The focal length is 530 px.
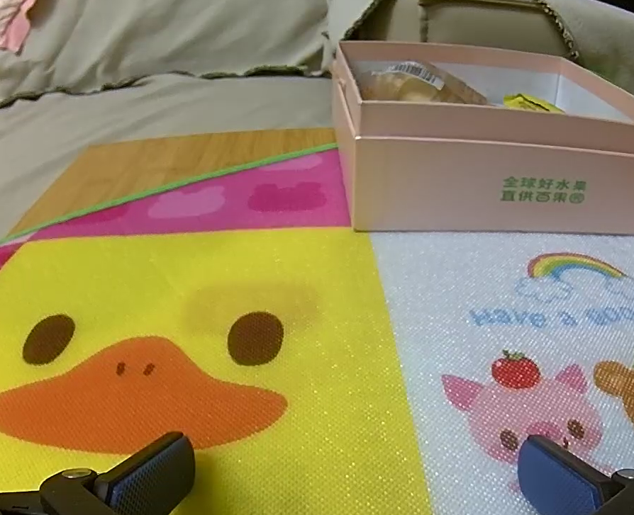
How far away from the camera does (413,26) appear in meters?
0.430

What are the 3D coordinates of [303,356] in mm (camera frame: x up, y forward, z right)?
(-36, 190, -5)

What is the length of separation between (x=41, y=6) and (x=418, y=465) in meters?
1.145

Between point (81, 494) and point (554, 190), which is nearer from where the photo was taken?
point (81, 494)

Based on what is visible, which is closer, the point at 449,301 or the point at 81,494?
the point at 81,494

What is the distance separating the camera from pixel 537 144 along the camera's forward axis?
236 mm

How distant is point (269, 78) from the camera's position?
36.30 inches

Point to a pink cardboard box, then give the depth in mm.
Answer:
[520,189], 249 mm

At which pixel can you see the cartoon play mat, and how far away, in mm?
(223, 289), 227 mm

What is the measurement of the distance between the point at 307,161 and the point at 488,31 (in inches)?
7.84

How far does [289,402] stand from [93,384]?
75mm

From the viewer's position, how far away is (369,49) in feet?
1.246

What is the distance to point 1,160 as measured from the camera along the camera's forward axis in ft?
2.078

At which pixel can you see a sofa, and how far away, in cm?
(81, 55), 95.4 cm

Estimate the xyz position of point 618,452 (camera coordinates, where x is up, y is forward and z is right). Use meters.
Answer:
(-0.060, 0.143, 0.097)

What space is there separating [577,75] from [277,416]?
0.343m

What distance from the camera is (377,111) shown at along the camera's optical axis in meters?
0.231

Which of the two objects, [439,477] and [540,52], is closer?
[439,477]

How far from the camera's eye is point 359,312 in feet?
0.692

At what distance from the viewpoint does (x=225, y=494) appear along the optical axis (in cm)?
14.0

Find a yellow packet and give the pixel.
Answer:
(528, 103)
